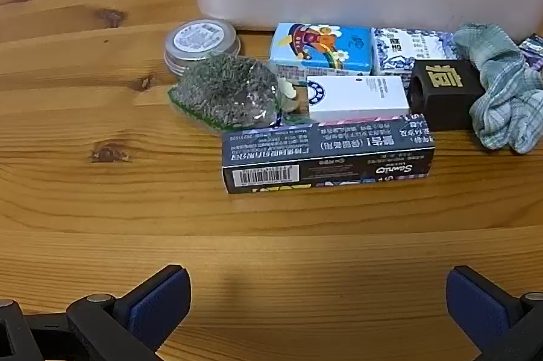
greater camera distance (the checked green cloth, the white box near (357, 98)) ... The white box.
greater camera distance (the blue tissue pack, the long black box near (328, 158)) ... The blue tissue pack.
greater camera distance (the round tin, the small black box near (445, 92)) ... The round tin.
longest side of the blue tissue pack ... 6.4 centimeters.
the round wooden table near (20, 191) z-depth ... 22.9 centimeters.
